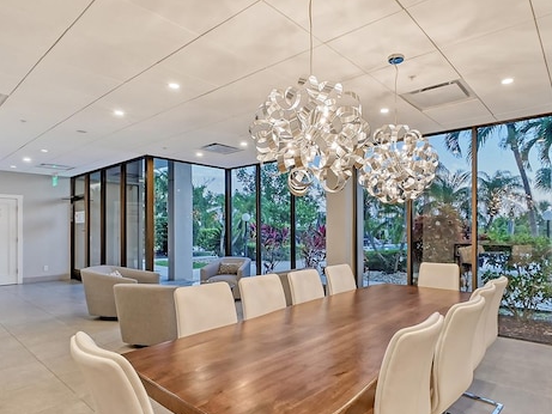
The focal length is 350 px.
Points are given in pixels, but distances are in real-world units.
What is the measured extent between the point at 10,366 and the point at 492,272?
226 inches

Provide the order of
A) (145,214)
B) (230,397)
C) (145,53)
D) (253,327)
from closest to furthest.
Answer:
1. (230,397)
2. (253,327)
3. (145,53)
4. (145,214)

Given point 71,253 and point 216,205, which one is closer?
point 216,205

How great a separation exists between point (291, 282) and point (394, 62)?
2134mm

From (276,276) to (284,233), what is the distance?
13.5ft

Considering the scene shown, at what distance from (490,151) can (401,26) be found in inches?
121

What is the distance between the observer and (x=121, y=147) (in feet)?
21.1

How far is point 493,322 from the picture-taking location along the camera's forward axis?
2.88 m

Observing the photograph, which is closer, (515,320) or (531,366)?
(531,366)

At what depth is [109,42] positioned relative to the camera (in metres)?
2.86

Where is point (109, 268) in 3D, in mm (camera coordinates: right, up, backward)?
(-2817, -1069, -6275)

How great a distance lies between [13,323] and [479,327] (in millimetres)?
6168

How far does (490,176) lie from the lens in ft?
15.3

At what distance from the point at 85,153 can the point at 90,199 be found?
2.82 m

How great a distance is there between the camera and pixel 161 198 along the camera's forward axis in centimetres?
743

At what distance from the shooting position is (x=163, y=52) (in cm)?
297

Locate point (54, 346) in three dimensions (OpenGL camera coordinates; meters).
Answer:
(-2.59, -1.65, -4.33)

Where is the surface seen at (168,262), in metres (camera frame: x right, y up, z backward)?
(-2.29, -1.22, -7.81)

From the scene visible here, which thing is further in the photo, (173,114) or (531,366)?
(173,114)

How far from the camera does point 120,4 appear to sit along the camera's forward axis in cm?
237

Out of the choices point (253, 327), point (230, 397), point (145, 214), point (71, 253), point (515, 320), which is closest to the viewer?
point (230, 397)

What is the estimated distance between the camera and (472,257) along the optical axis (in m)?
4.74

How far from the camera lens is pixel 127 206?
26.1 feet
